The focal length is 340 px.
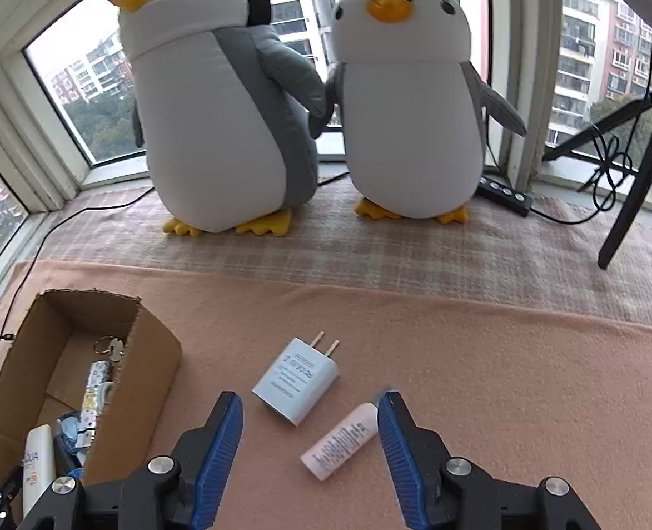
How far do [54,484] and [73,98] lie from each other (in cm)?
60.0

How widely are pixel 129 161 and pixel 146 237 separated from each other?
0.702 feet

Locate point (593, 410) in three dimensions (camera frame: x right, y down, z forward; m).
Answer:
(0.191, 0.092, 0.170)

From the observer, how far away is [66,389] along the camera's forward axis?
24.0 cm

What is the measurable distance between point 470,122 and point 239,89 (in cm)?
17.9

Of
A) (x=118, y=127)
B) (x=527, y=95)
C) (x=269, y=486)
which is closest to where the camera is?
(x=269, y=486)

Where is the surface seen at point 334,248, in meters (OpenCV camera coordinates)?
(0.008, -0.015, 0.304)

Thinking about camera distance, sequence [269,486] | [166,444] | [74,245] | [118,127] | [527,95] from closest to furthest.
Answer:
[269,486]
[166,444]
[527,95]
[74,245]
[118,127]

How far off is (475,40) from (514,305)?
26.2 cm

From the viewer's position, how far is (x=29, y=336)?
0.23 metres

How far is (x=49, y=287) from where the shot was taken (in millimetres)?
353

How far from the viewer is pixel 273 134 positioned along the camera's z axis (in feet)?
0.90

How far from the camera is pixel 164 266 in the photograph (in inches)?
13.05

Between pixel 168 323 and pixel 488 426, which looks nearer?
pixel 488 426

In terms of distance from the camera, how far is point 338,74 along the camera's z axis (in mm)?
244

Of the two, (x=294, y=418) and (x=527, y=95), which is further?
(x=527, y=95)

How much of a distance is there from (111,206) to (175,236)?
16.8 centimetres

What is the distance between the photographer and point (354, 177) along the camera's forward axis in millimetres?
301

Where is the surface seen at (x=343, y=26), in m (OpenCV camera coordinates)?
(0.015, -0.174, 0.206)

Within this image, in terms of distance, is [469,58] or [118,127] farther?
[118,127]

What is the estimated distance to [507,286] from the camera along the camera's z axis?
0.25 meters

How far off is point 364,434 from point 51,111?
2.144 feet

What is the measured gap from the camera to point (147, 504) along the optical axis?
0.172 ft
